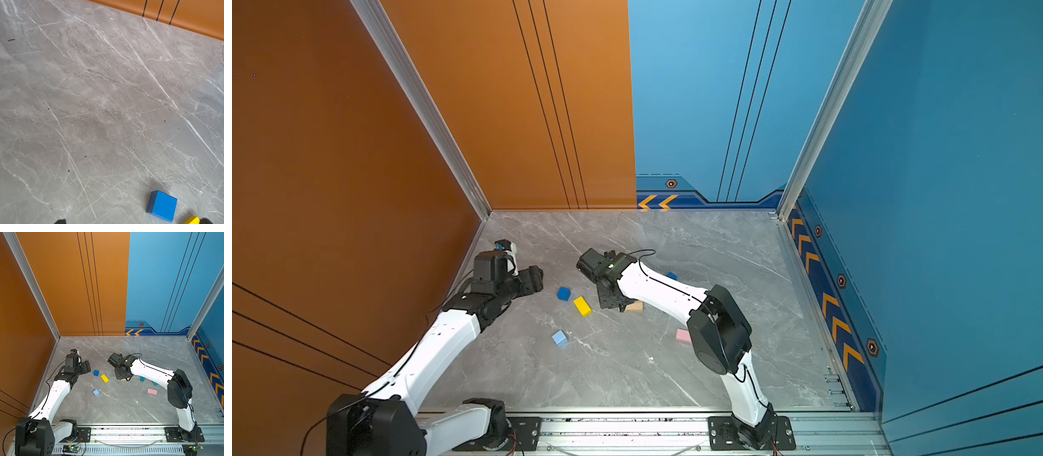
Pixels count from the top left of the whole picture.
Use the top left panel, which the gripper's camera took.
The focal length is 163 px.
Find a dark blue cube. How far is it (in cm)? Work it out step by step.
Location: (162, 205)
Edges: (149, 200), (175, 210)
Size in the image = √((175 - 149)² + (210 - 200)²) = 28 px
True size ≈ 3.6 cm
Depth = focal length × true size / size in the image = 163 × 3.6 / 28 = 21.0 cm
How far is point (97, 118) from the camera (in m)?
0.277
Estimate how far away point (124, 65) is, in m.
0.328
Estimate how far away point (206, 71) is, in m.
0.368
